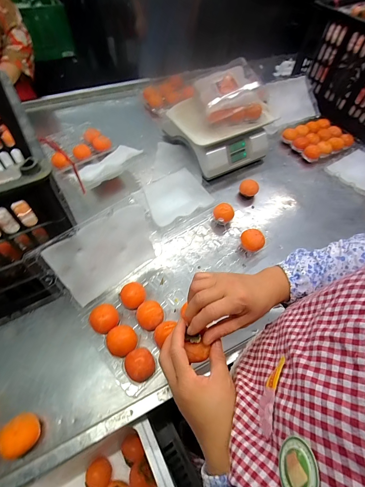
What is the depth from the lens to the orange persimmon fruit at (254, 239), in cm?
60.0
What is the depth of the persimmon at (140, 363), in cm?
43.8
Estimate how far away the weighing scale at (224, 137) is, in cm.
77.9
